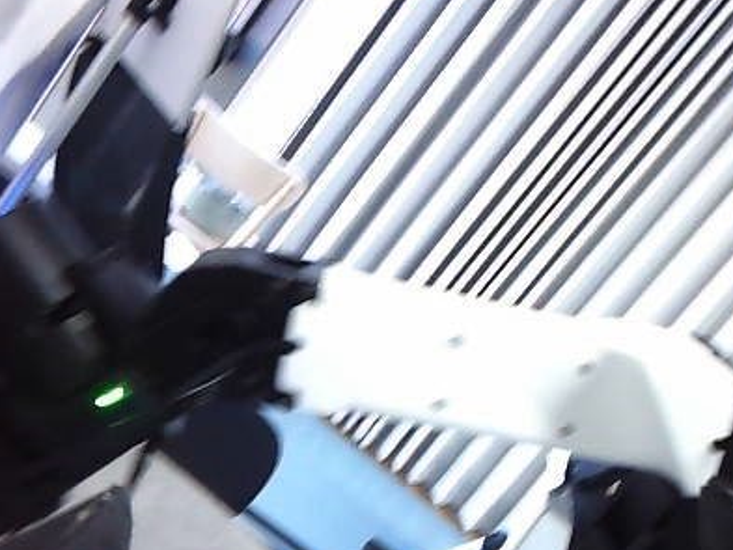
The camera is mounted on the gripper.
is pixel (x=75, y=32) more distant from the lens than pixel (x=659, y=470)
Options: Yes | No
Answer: Yes
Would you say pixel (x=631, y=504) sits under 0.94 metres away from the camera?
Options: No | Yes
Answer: Yes
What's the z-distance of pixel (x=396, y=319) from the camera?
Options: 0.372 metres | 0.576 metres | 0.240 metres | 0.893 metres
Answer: 0.372 metres
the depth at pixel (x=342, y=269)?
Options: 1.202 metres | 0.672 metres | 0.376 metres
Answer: 0.376 metres
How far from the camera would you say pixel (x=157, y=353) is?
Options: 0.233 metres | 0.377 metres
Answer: 0.377 metres
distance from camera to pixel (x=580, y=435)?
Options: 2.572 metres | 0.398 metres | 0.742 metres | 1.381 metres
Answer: 0.398 metres
